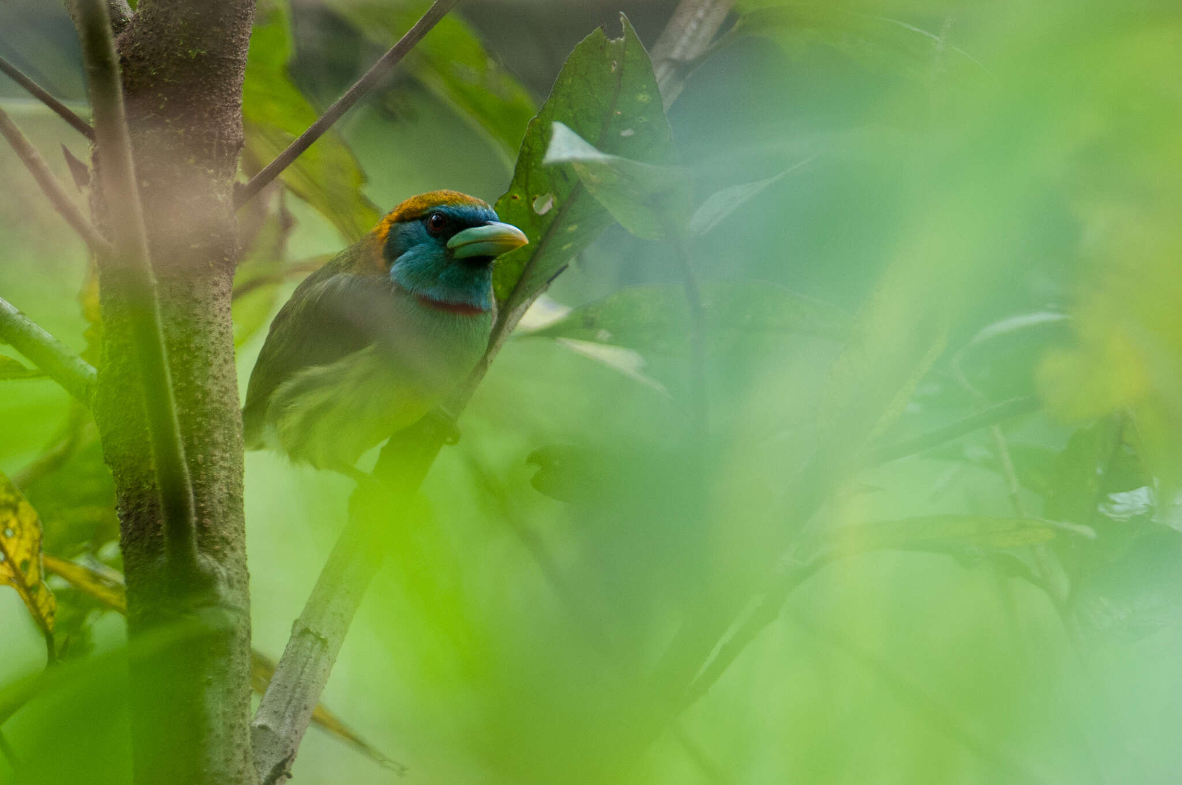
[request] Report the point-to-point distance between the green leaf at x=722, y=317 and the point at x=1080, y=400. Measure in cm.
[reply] Best guess: 12.8 cm.
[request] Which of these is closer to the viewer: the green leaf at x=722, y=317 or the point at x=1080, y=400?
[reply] It's the point at x=1080, y=400.
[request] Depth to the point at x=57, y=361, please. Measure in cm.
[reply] Depth: 35.1 cm.
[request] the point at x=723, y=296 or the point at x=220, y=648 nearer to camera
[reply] The point at x=220, y=648 is nearer the lens.
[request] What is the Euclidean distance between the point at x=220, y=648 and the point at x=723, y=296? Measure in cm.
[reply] I get 18.9 cm.
